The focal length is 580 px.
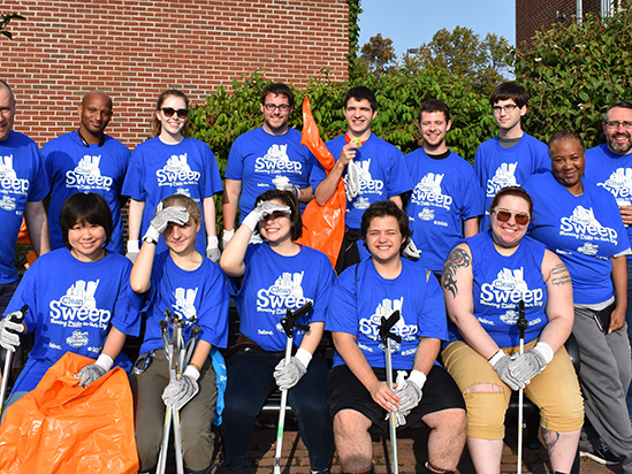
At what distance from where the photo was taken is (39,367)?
10.3 ft

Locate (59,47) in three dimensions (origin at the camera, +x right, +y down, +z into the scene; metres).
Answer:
(-3.81, -2.81, 8.47)

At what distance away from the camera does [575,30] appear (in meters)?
5.25

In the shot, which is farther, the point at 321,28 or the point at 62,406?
the point at 321,28

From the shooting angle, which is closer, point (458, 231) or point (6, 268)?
point (6, 268)

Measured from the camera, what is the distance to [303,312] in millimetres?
3062

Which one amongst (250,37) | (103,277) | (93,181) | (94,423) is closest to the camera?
(94,423)

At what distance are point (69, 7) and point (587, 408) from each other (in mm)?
8463

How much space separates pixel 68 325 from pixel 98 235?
1.72ft

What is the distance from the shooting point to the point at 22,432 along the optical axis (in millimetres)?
2625

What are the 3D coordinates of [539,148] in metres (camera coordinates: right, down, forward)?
(1.65, -0.65, 4.29)

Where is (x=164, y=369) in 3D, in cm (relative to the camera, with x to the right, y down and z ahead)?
(-84, 74, 318)

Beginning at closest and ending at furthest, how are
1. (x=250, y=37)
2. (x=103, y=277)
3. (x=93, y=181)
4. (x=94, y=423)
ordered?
(x=94, y=423), (x=103, y=277), (x=93, y=181), (x=250, y=37)

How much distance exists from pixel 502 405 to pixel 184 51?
7.43m

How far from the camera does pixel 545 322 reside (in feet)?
11.1

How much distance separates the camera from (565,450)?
3114 millimetres

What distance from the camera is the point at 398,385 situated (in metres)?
3.05

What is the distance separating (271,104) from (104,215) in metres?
1.61

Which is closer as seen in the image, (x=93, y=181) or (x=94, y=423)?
(x=94, y=423)

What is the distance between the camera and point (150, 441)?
9.36 ft

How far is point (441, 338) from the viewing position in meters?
3.25

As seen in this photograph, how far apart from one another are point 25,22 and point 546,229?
317 inches

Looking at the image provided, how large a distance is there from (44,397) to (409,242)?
7.20ft
